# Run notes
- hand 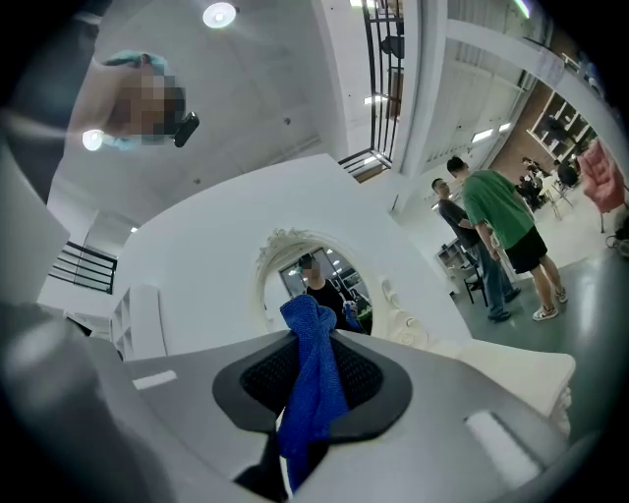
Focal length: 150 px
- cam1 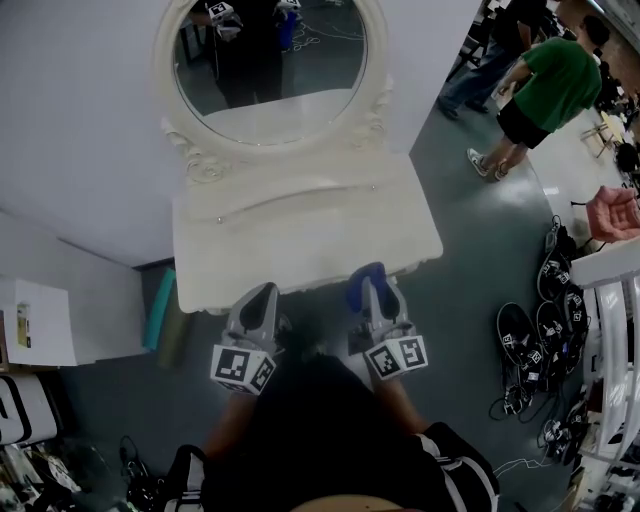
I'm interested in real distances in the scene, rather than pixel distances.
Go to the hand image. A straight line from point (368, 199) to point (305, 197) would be thirteen inches long.
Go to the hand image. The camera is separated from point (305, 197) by thirty-one inches.
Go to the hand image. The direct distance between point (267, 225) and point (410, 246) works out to twenty-eight inches.
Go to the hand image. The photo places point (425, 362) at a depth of two inches.
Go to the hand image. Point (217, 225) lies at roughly thirty-five inches from the camera.
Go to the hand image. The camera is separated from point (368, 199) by twenty-seven inches.
